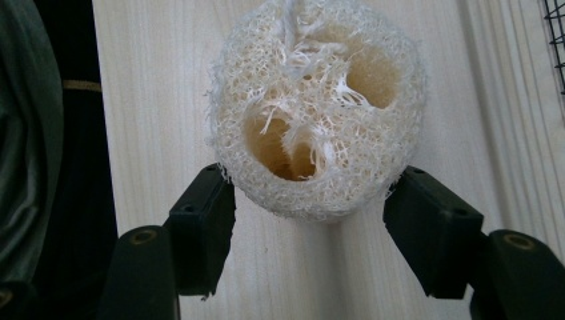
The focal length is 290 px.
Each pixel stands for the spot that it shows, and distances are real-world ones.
The estimated distance from pixel column 491, row 178 to pixel column 308, row 283 is 108 millimeters.
The estimated depth of pixel column 85, row 120 from the camera is 279 millimeters.
The estimated depth of pixel column 489, row 123 from the camera is 147 millimeters.
